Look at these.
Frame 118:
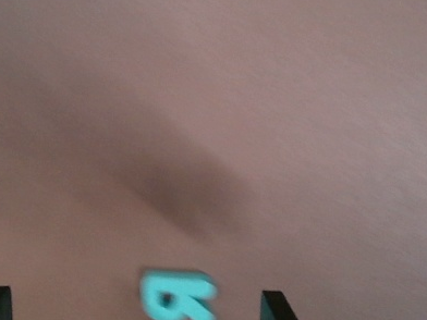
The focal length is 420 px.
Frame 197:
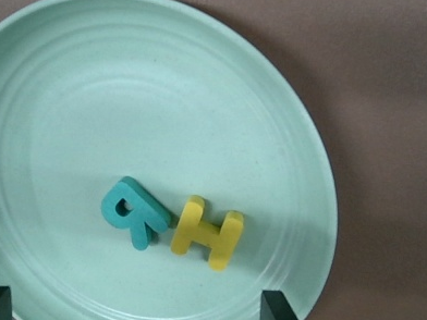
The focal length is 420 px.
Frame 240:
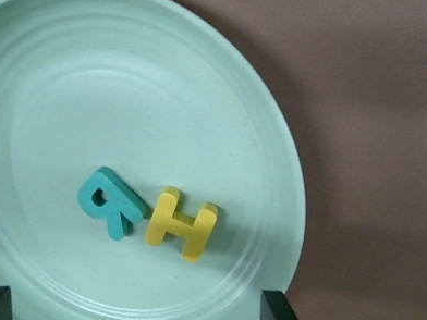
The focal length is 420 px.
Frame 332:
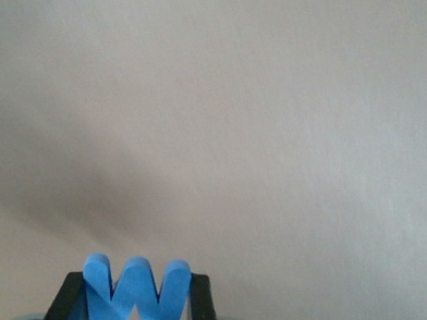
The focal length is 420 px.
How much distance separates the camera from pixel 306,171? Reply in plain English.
Looks like 217 millimeters.
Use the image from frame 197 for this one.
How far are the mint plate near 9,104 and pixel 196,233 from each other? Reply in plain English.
118 millimeters or so.
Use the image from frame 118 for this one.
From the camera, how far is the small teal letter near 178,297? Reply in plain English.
It's 212 millimeters away.
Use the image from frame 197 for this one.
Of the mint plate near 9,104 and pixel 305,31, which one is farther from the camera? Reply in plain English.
The mint plate near 9,104, I'd say.
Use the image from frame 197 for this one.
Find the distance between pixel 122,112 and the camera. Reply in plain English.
203 millimeters or so.
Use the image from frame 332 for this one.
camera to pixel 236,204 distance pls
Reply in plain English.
Estimated at 217 millimeters.
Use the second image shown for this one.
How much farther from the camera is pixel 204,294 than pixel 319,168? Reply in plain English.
Around 56 millimeters, I think.
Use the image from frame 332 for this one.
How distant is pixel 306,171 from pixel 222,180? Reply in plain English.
42 millimeters
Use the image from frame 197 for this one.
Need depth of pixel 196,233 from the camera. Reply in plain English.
Pixel 196,233 sits about 207 millimeters away.
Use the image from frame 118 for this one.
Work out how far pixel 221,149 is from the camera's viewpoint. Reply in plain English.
I'd estimate 202 millimeters.
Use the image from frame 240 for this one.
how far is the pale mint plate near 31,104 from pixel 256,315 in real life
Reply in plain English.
Close to 153 millimeters.
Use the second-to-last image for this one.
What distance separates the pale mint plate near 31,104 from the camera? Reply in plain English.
About 211 millimeters from the camera.
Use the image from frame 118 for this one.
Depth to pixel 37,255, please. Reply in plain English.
214 millimeters.
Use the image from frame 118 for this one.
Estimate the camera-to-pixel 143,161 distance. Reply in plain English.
That's 203 millimeters.
